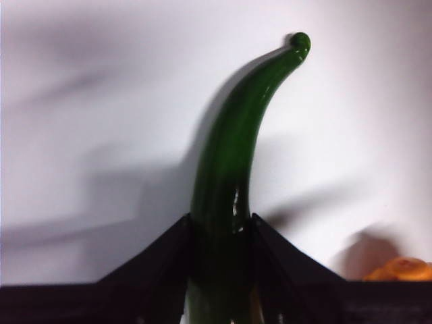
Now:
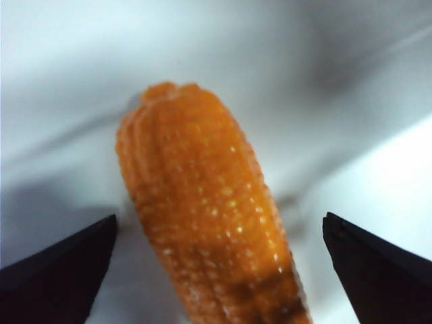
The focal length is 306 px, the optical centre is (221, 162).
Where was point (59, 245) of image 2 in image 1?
on the gripper
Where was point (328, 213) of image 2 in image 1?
on the gripper
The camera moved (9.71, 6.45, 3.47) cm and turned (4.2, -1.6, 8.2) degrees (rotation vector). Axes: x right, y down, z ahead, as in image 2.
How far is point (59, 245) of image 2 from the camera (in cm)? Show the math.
In image 1: it moves with the camera, so can't triangulate
Depth by eye ≈ 10.0 cm
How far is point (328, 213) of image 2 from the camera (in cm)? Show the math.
In image 1: it moves with the camera, so can't triangulate
Depth by eye ≈ 13.1 cm
